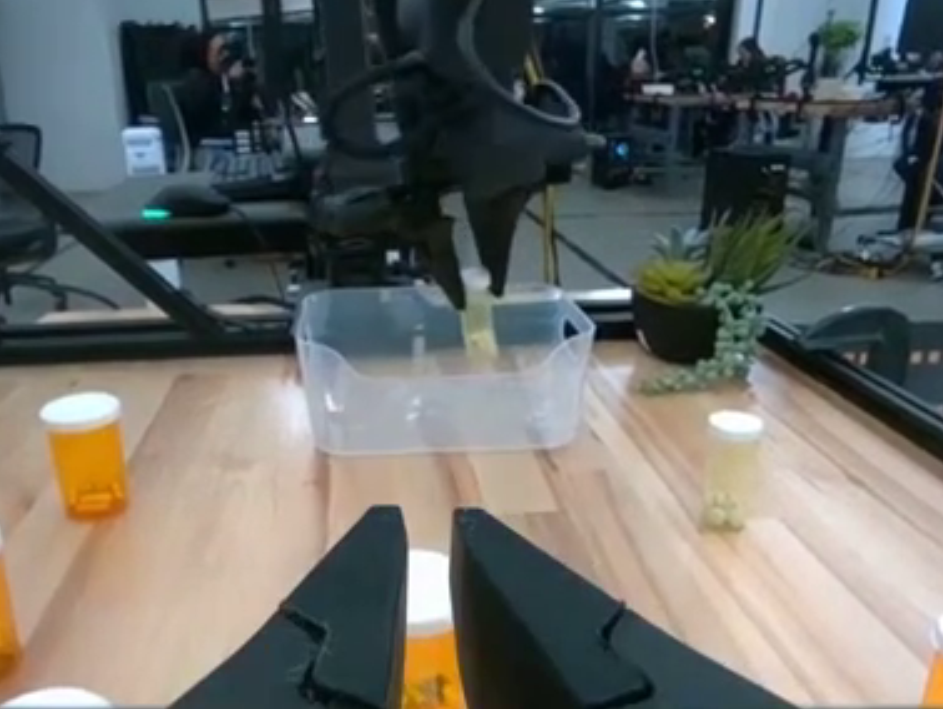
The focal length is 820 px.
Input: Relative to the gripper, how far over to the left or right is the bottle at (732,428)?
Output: Right by 18.4 centimetres.
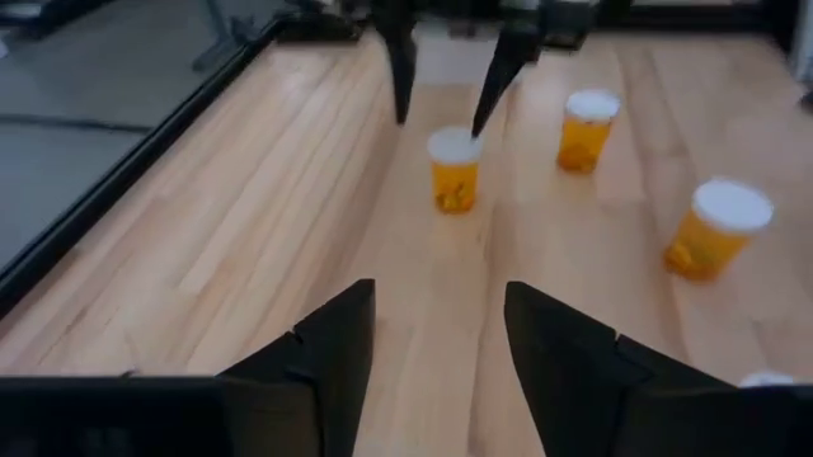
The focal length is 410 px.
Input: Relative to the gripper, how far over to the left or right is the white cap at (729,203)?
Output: Right by 20.8 centimetres.
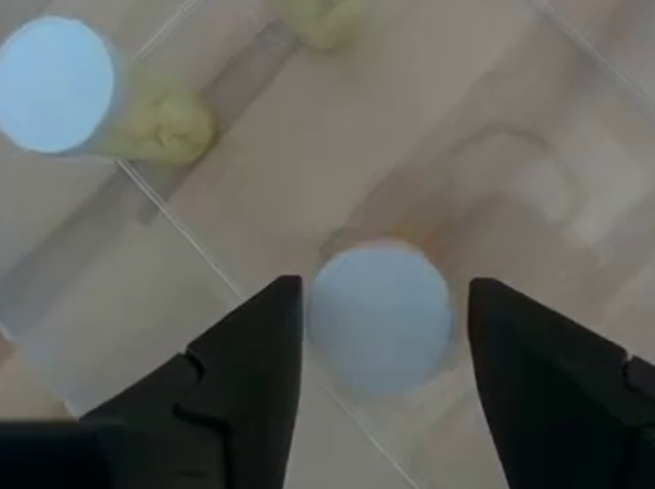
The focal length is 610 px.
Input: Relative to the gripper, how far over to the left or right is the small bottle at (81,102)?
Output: Left by 5.9 centimetres.
